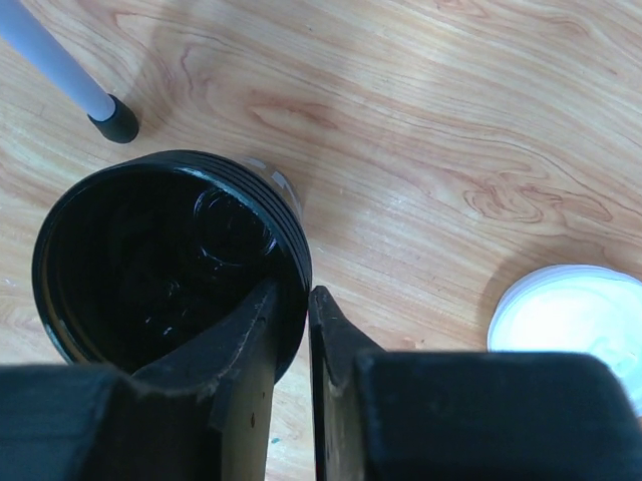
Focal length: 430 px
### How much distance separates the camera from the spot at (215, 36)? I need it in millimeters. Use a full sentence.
From the viewpoint of this photo, the spot at (215, 36) is 220 mm away.

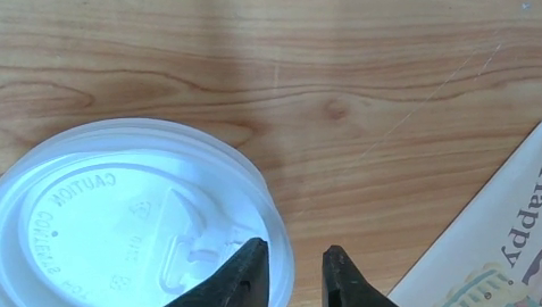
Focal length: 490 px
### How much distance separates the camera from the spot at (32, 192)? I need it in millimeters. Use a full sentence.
From the viewpoint of this photo, the spot at (32, 192) is 146 mm away.

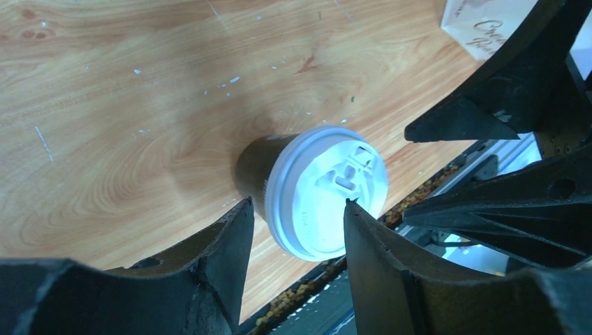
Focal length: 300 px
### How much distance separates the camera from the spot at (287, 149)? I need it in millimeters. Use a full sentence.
From the viewpoint of this photo, the spot at (287, 149) is 173 mm away.

